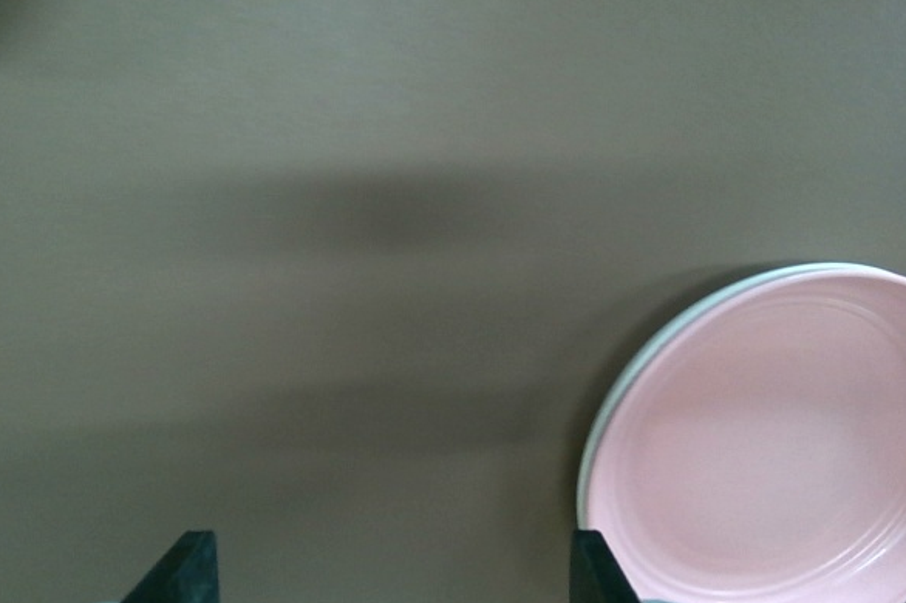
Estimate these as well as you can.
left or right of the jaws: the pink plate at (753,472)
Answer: right
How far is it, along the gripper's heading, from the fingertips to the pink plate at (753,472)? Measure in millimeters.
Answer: 125 mm
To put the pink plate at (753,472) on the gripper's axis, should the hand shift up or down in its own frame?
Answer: down
